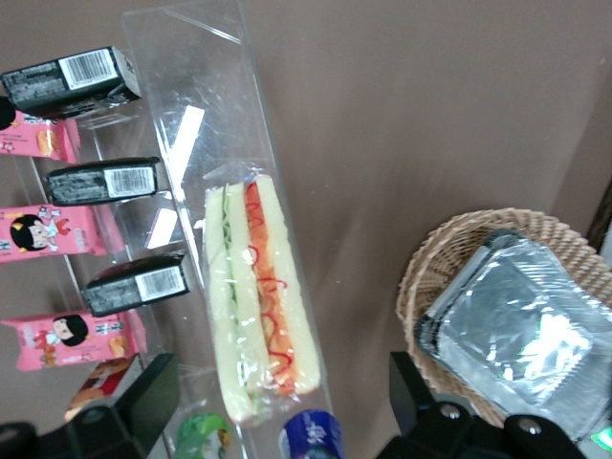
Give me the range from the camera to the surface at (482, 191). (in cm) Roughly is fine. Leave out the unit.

44

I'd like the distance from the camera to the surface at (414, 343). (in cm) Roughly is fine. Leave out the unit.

40

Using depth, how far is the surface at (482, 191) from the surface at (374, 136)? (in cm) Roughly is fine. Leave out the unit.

15

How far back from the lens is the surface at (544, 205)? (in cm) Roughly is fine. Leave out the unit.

45

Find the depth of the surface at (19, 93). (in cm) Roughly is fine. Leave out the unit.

24

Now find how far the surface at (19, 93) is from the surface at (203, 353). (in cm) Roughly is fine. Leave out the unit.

30

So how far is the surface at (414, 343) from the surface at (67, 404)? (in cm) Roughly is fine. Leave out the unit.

40

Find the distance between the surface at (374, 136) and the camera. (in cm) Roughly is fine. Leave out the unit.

41

